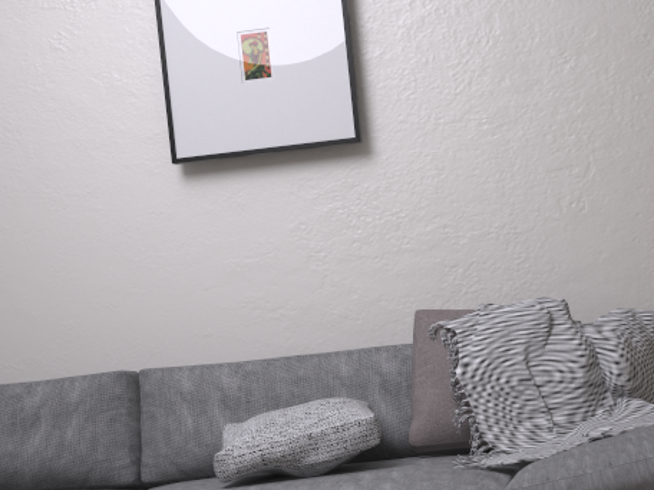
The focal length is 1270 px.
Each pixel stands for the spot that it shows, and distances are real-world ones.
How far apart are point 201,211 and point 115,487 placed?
0.87m

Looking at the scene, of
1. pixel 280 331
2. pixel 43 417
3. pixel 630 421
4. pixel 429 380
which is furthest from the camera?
pixel 280 331

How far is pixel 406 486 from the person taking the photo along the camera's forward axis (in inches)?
106

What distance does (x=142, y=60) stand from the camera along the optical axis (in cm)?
401

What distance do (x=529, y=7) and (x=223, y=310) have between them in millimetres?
1284

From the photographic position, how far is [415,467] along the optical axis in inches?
116

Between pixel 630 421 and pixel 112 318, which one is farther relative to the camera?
pixel 112 318

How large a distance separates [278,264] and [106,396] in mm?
651

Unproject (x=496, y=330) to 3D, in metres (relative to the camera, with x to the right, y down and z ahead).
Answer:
(0.44, 0.22, 3.25)

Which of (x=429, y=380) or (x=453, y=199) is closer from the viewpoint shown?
(x=429, y=380)

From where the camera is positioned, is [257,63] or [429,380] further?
[257,63]

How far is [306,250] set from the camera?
12.7ft

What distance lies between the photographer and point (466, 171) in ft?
12.4

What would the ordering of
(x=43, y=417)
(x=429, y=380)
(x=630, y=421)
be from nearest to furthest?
(x=630, y=421) < (x=429, y=380) < (x=43, y=417)

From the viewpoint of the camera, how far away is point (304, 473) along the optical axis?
3033mm

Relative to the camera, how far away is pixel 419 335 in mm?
3358

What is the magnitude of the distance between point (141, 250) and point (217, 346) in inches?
14.8

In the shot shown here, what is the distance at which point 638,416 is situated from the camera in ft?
9.86

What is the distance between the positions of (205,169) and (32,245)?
60cm

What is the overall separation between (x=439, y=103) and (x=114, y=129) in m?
1.01

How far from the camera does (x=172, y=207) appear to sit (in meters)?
3.98

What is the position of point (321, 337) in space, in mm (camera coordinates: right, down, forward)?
(-15, 279, 3847)

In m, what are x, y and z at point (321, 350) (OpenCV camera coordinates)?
(-0.01, 0.32, 3.84)
